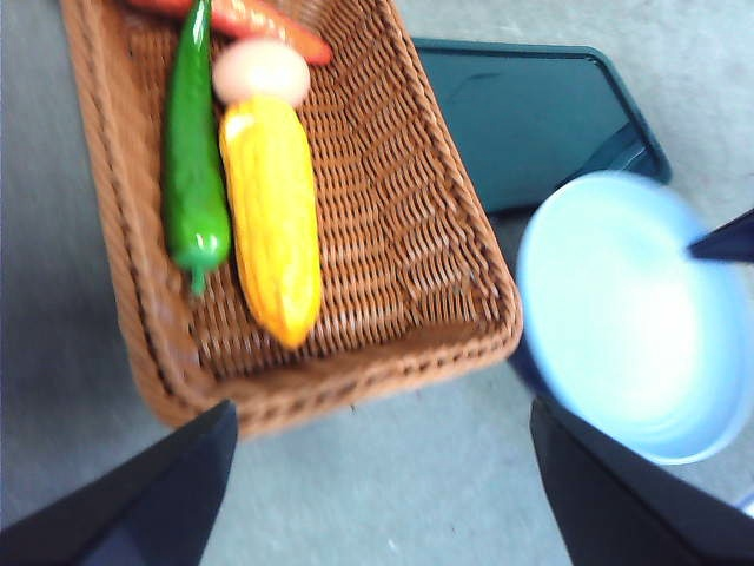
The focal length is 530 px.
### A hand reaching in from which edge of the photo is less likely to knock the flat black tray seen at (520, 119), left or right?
Left.

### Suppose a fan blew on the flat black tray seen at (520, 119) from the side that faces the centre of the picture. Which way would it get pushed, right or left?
Right.

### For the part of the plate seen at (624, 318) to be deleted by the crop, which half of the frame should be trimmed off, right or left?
Right.

